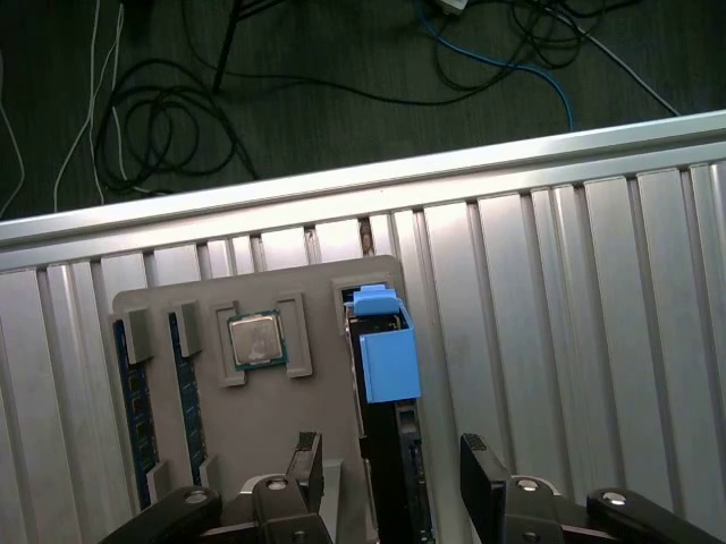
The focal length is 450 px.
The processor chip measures 3.3 centimetres across.
